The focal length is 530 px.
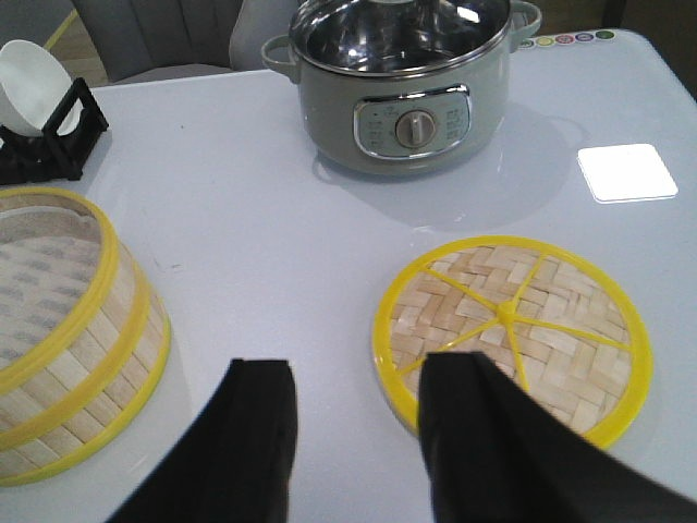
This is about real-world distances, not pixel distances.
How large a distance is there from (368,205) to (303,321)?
16.6 centimetres

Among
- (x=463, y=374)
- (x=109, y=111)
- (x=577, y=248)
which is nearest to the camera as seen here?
(x=463, y=374)

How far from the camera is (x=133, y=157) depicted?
0.716 meters

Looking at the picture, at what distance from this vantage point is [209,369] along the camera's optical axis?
0.482 metres

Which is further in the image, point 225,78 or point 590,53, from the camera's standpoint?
point 225,78

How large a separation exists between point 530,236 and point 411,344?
189 millimetres

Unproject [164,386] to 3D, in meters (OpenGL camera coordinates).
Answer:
(-0.159, -0.121, -0.476)

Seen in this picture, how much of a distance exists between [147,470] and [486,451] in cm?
41.4

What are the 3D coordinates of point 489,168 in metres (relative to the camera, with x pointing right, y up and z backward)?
(0.166, 0.093, -0.619)

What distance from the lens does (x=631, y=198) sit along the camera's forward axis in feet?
1.841

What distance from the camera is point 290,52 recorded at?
1.975 ft

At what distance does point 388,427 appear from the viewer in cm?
42.6

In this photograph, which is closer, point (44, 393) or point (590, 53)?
point (44, 393)

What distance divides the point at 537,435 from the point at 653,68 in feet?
2.559

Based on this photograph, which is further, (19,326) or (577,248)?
(577,248)

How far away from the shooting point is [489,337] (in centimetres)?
42.7

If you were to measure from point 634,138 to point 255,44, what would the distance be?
58.4cm

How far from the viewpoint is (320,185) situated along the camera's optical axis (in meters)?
0.634

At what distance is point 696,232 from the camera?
20.55 inches

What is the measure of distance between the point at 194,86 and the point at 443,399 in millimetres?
814

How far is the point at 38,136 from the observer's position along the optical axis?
0.665 metres

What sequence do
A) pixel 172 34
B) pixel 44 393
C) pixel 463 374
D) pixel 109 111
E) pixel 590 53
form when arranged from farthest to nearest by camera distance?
1. pixel 172 34
2. pixel 109 111
3. pixel 590 53
4. pixel 44 393
5. pixel 463 374

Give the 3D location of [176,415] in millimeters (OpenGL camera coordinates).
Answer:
(-142, -141, -455)
